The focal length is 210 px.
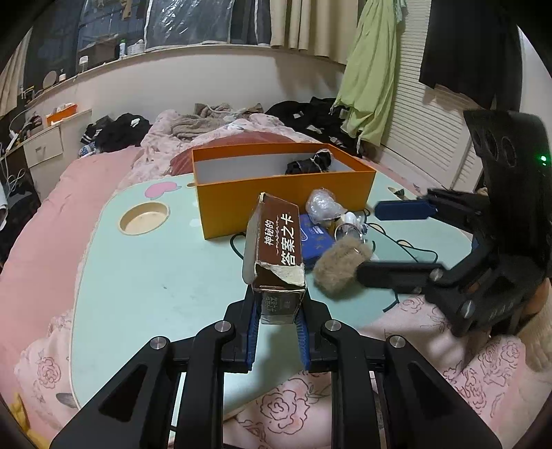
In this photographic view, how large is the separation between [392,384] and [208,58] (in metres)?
1.500

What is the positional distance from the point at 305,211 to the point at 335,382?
21.1cm

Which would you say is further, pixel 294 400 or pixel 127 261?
pixel 127 261

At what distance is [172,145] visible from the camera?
0.799m

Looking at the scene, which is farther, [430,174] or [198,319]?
[430,174]

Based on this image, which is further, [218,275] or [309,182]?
[309,182]

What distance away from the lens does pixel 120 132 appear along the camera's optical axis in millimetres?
882

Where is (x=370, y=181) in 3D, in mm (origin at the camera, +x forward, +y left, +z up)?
(270, -134, 69)

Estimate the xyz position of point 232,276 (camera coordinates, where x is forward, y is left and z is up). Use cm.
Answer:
(19.1, 3.8, -4.1)

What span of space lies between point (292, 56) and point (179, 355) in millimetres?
1580

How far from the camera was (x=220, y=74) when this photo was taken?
1033mm

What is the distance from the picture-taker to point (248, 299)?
90mm

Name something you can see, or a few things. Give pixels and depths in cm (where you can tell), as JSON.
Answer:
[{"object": "ball", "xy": [339, 264], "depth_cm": 16.9}, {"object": "brown card box", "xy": [276, 248], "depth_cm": 9.4}, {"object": "pale green lap table", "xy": [155, 269], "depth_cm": 18.4}, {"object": "open orange box", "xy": [276, 193]}]

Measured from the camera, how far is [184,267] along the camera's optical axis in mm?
192

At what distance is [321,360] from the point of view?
62 mm

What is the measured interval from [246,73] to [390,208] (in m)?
1.373

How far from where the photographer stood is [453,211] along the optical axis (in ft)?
0.412

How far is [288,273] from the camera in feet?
0.291
